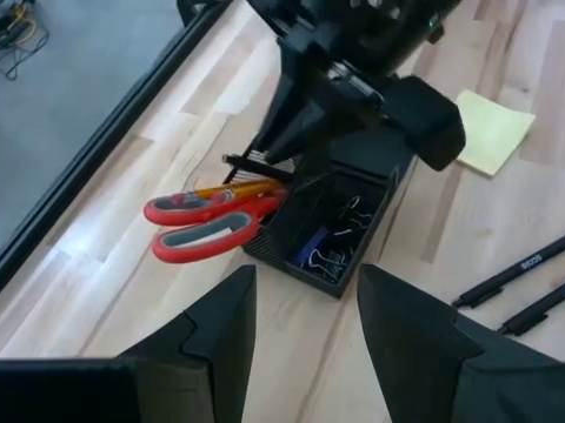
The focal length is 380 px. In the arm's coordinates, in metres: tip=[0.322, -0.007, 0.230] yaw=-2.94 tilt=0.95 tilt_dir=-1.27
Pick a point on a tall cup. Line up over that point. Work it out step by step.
Tall cup: pixel (298, 187)
Where the gripper would land: (326, 401)
Error right in the picture ≈ -0.010 m
Error up in the picture ≈ 0.152 m
Picture right, in the arm's axes = (cos(yaw), sin(yaw)) = (cos(-2.94), sin(-2.94)) = (-0.980, -0.200)
Picture up, in the arm's axes = (-sin(yaw), cos(yaw)) = (0.200, -0.980)
Move = error right × picture right + error up × picture up = -0.010 × (-0.980, -0.200) + 0.152 × (0.200, -0.980) = (0.040, -0.147) m
Target = tip + move = (0.322, -0.007) + (0.040, -0.147) = (0.362, -0.154) m
Distance to move = √(0.040² + (-0.147)²) = 0.152 m
Lined up before moving (within 0.02 m)? 0.152 ≥ 0.02, so no
